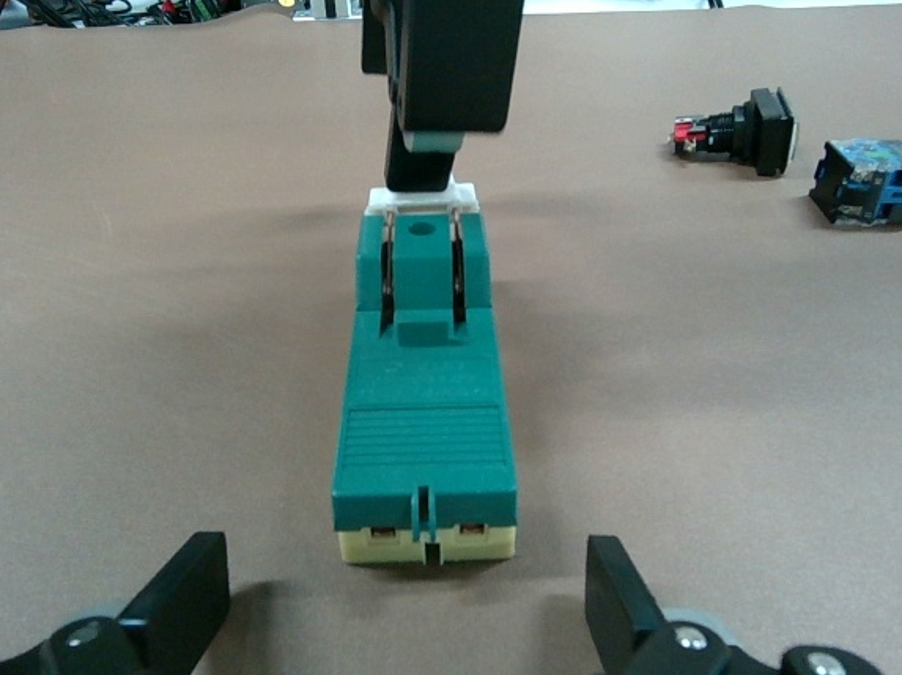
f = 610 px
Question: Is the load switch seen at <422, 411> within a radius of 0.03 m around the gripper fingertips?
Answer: Nope

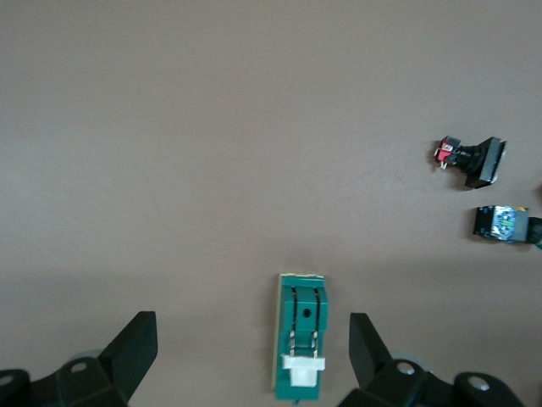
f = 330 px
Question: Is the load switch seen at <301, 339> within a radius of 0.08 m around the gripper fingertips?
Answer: Nope

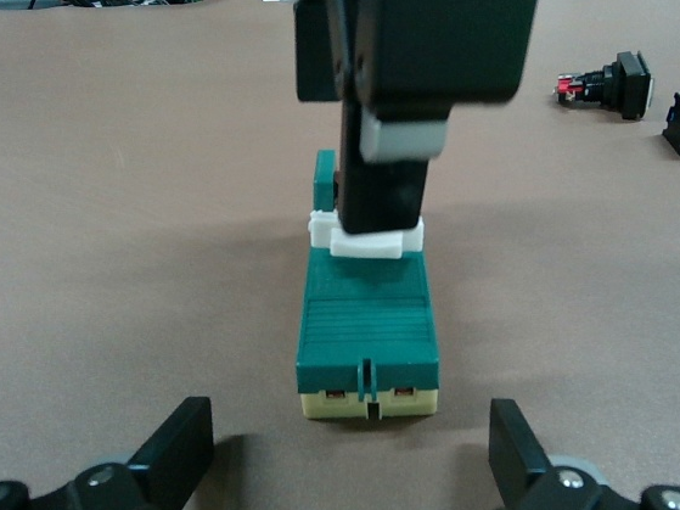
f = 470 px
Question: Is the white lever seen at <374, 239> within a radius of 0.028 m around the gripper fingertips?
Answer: Nope

